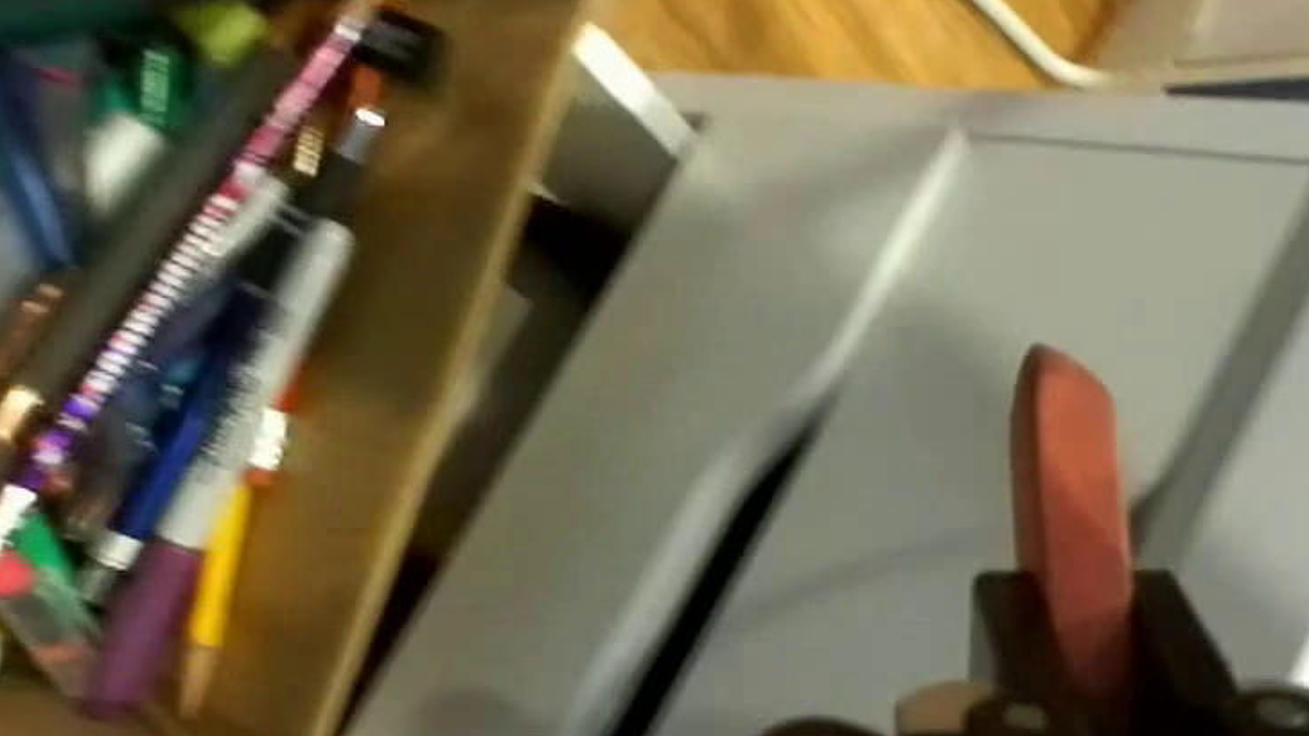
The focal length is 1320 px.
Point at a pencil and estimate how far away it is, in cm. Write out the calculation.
Position in the image: (219, 569)
Edge pixels: (188, 719), (235, 490)
Size in pixels = √((235 − 188)² + (719 − 490)²) = 234 px
Actual size ≈ 5.7 cm
Depth = focal length × actual size ÷ size in pixels = 1320 × 5.7 ÷ 234 = 32.2 cm
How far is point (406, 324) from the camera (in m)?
0.313
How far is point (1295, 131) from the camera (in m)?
0.314
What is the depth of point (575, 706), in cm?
35.0
